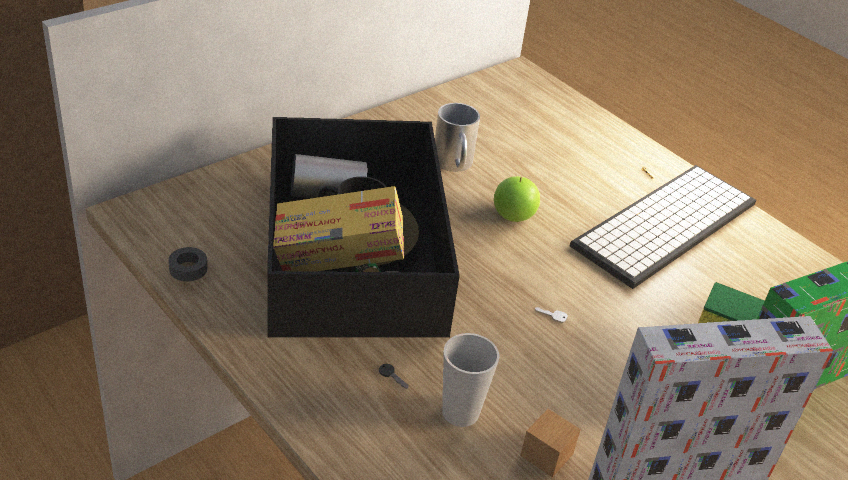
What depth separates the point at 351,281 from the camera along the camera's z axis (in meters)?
1.376

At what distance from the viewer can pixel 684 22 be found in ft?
12.907

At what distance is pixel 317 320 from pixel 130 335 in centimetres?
58.9

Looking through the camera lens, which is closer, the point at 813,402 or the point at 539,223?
the point at 813,402

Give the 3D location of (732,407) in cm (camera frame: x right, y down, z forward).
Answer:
(33.9, 18.4, 111.6)

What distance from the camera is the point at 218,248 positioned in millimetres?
1564

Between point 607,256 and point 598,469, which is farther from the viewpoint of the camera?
point 607,256

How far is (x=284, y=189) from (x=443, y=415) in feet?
1.744

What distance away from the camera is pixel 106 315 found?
178.9 cm

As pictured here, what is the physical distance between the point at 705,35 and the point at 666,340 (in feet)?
9.989

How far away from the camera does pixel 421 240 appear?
162.2cm

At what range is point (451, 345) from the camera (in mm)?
1306

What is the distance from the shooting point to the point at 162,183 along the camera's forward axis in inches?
65.91

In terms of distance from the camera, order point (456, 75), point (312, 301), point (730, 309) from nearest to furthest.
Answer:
point (312, 301)
point (730, 309)
point (456, 75)

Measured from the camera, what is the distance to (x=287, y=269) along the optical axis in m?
1.442

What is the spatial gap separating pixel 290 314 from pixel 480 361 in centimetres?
27.5

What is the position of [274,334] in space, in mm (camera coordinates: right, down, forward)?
(-210, 133, 1427)
